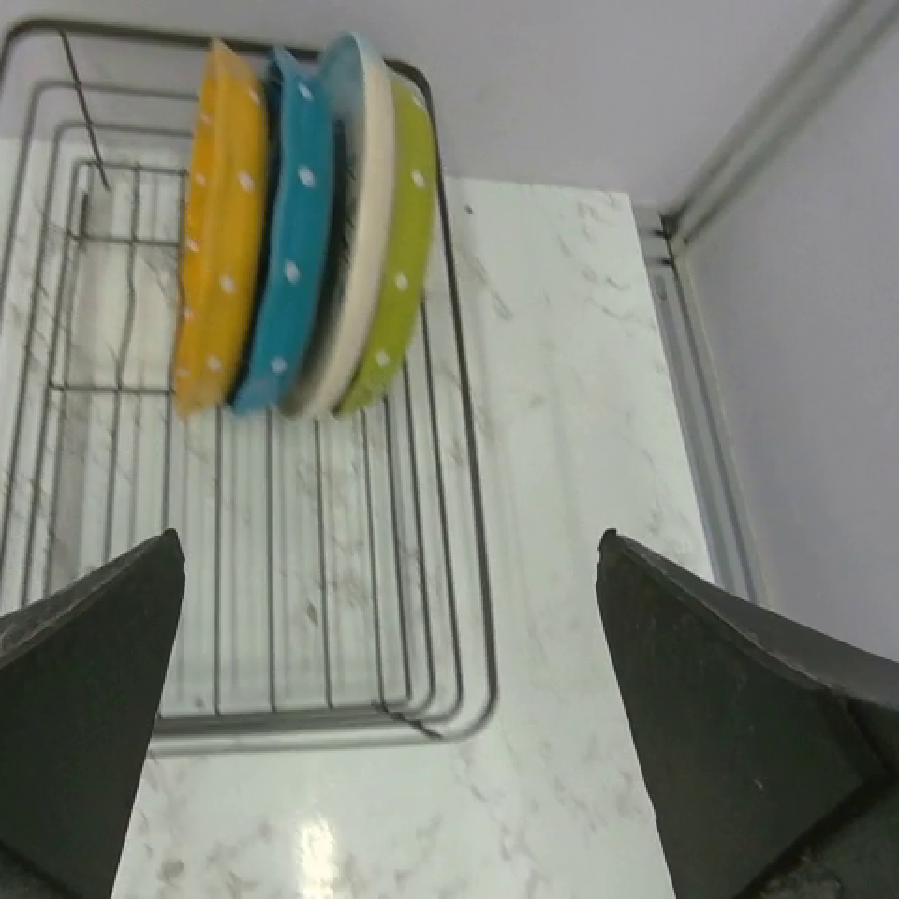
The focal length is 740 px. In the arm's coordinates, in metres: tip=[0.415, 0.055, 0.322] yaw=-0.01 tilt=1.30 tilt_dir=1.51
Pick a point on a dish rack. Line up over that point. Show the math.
Dish rack: pixel (336, 618)
Where the gripper would land: (297, 702)
Gap right in the image: about 0.021 m
Gap up in the image: about 0.048 m
Image right, in the arm's axes = (cos(yaw), sin(yaw)) = (cos(-0.01), sin(-0.01)) = (1.000, -0.010)
Image up, in the arm's axes = (-sin(yaw), cos(yaw)) = (0.010, 1.000)
Move = gap right * image right + gap up * image up = 0.021 * (1.000, -0.010) + 0.048 * (0.010, 1.000) = (0.021, 0.048) m
Target = tip + move = (0.415, 0.055) + (0.021, 0.048) = (0.436, 0.103) m
Length of the move = sqrt(0.021^2 + 0.048^2) = 0.052 m
Lined up already (within 0.02 m)? 0.052 >= 0.02, so no
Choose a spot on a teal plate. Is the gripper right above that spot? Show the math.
Teal plate: pixel (298, 103)
Where the gripper would land: (297, 702)
Gap right in the image: about -0.023 m
Gap up in the image: about 0.239 m
Image right, in the arm's axes = (cos(yaw), sin(yaw)) = (cos(-0.01), sin(-0.01)) = (1.000, -0.010)
Image up, in the arm's axes = (-sin(yaw), cos(yaw)) = (0.010, 1.000)
Move = gap right * image right + gap up * image up = -0.023 * (1.000, -0.010) + 0.239 * (0.010, 1.000) = (-0.021, 0.239) m
Target = tip + move = (0.415, 0.055) + (-0.021, 0.239) = (0.394, 0.294) m
Length of the move = sqrt((-0.021)^2 + 0.239^2) = 0.240 m
Lined up (within 0.02 m)? 0.240 >= 0.02, so no
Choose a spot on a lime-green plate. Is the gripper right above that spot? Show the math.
Lime-green plate: pixel (407, 253)
Where the gripper would land: (297, 702)
Gap right in the image: about 0.030 m
Gap up in the image: about 0.177 m
Image right, in the arm's axes = (cos(yaw), sin(yaw)) = (cos(-0.01), sin(-0.01)) = (1.000, -0.010)
Image up, in the arm's axes = (-sin(yaw), cos(yaw)) = (0.010, 1.000)
Move = gap right * image right + gap up * image up = 0.030 * (1.000, -0.010) + 0.177 * (0.010, 1.000) = (0.032, 0.177) m
Target = tip + move = (0.415, 0.055) + (0.032, 0.177) = (0.447, 0.232) m
Length of the move = sqrt(0.032^2 + 0.177^2) = 0.180 m
Lined up (within 0.02 m)? 0.180 >= 0.02, so no
